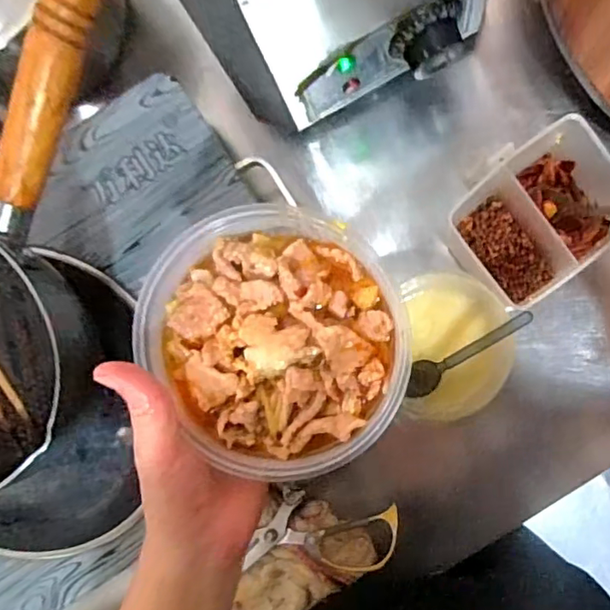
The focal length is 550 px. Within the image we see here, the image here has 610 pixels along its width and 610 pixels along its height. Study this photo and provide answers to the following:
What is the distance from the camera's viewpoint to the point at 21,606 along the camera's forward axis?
45.1 centimetres

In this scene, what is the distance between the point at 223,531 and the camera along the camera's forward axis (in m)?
0.32

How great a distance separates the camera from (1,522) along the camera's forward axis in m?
0.46

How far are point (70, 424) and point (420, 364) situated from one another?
266mm

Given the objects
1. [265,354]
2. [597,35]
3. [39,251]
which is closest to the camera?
[265,354]

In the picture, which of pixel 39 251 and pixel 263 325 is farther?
pixel 39 251

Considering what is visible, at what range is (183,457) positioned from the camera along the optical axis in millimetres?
309

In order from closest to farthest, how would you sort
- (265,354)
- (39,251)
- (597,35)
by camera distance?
(265,354) → (597,35) → (39,251)

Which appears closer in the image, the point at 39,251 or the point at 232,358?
the point at 232,358

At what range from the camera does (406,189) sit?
488mm

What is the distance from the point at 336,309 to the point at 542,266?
0.683 ft

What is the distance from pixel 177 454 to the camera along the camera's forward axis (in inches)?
12.09

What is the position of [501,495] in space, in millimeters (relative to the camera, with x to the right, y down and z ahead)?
(178, 174, 458)

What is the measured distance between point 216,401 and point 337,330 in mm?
81

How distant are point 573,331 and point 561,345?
0.01 meters

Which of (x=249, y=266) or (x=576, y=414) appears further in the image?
(x=576, y=414)

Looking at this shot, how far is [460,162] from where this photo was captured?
483 millimetres

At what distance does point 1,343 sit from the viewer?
46.2 centimetres

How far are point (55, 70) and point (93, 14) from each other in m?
0.05

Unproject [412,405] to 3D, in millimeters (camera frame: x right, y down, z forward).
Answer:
(87, 82, 435)

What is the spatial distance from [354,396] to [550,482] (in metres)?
0.26

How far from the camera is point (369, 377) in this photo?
31.3 cm

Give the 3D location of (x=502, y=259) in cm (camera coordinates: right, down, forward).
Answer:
(16.2, -3.6, 44.5)
